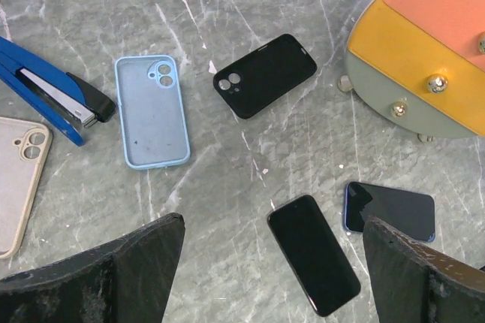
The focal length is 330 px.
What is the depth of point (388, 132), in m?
0.51
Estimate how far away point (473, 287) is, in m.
0.07
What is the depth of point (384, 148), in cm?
49.6
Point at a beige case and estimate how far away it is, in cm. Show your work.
Pixel: (1, 184)
Edge pixels: (10, 118), (10, 257)
Apparent size = 257 - 118 = 139 px
Actual size ≈ 15.7 cm
Depth = focal length * actual size / apparent size = 330 * 15.7 / 139 = 37.3 cm
